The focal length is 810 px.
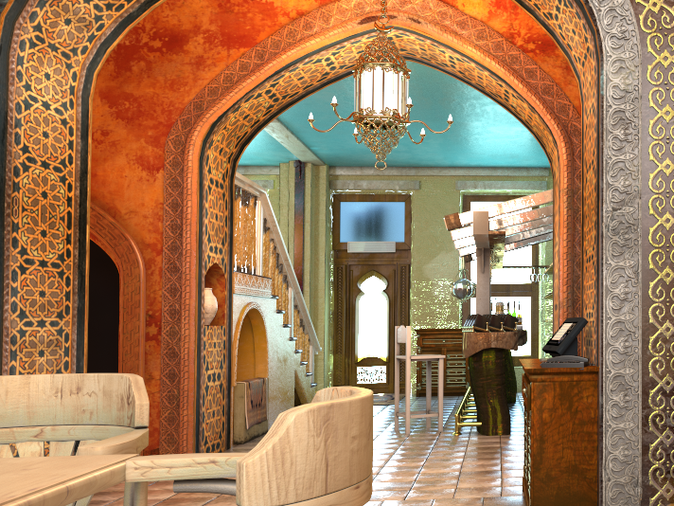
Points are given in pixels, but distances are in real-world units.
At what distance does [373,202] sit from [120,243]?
324 inches

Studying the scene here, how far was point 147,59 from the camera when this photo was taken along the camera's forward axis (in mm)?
8908

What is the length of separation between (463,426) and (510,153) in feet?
19.6

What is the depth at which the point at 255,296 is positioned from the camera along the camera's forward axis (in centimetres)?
1056

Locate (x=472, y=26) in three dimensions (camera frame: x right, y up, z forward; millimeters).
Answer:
(1311, 2302, 8298)

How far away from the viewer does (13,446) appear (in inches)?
223

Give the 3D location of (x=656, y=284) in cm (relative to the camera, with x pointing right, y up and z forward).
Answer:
(194, -18, 474)

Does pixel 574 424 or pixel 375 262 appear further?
pixel 375 262

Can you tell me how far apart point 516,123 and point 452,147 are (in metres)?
2.02

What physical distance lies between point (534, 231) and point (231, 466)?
11.2 metres

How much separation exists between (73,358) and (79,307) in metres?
0.36

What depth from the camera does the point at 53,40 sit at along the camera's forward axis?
614 cm

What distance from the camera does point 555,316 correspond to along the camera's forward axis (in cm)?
861

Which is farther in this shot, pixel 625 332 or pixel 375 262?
pixel 375 262

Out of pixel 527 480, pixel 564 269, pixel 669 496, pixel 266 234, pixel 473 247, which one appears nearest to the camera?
pixel 669 496

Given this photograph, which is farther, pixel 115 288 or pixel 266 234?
pixel 266 234

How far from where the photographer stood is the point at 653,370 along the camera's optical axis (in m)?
4.69

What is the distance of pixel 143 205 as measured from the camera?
8800 millimetres

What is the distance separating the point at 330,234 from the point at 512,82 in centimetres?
863

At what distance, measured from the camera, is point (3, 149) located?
223 inches

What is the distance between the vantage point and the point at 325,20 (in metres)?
8.55

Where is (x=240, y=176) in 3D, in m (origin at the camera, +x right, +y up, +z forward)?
(-1.05, 0.86, 10.10)

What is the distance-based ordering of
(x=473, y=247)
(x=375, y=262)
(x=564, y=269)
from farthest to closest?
(x=375, y=262)
(x=473, y=247)
(x=564, y=269)
